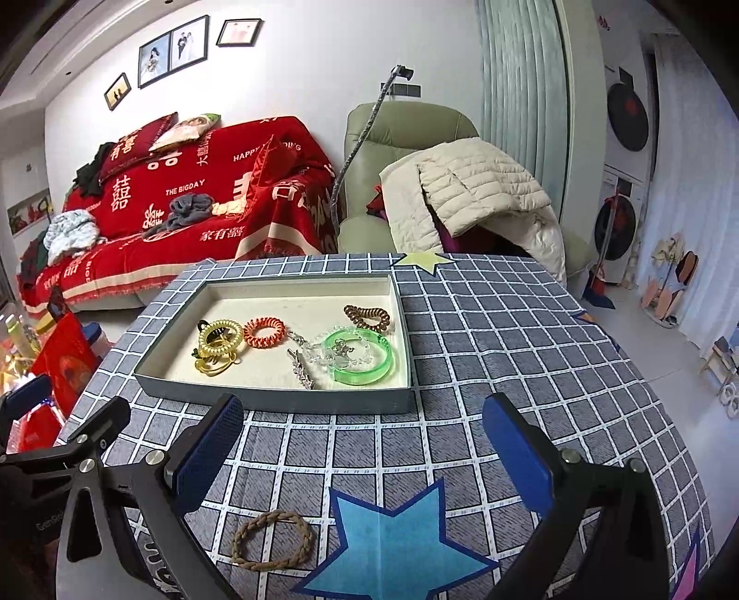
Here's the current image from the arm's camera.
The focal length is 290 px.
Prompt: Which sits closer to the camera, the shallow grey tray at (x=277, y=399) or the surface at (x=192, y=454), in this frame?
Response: Of the shallow grey tray at (x=277, y=399) and the surface at (x=192, y=454), the lower depth value goes to the surface at (x=192, y=454).

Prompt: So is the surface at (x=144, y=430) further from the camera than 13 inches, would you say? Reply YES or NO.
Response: NO

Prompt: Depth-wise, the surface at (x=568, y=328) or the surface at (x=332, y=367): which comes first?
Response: Between the surface at (x=568, y=328) and the surface at (x=332, y=367), the lens is nearest to the surface at (x=332, y=367).

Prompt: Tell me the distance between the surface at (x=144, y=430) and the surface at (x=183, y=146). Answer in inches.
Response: A string stretched from the surface at (x=144, y=430) to the surface at (x=183, y=146) would measure 72.6 inches.

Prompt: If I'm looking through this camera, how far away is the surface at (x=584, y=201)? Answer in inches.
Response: Seen from the camera, the surface at (x=584, y=201) lies at a depth of 39.4 inches.

